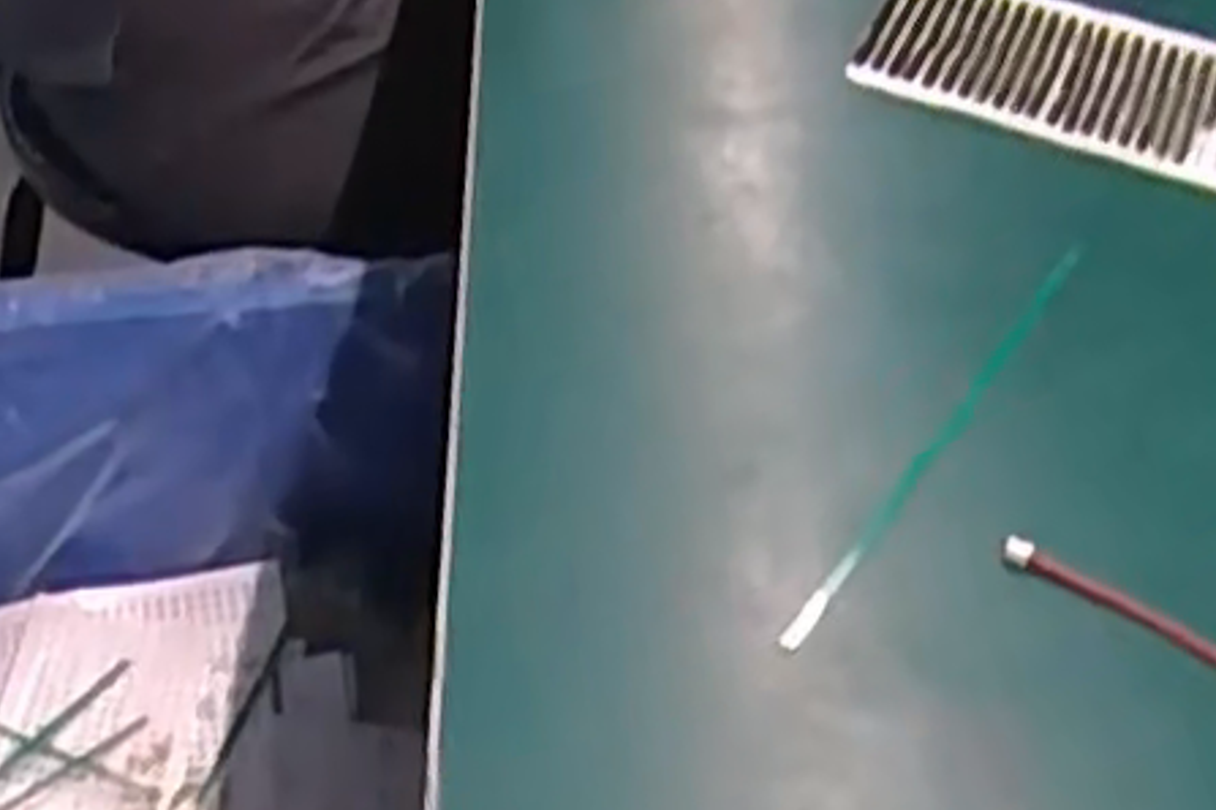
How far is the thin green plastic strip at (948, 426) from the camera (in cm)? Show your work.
Opposite edges: (1080, 250), (784, 652)
Real span: about 14.6 cm
Span in pixels = sqrt((1080 - 784)^2 + (652 - 250)^2) = 499 px
Focal length: about 1710 px
Distance = focal length * real span / span in pixels = 1710 * 14.6 / 499 = 50.0 cm
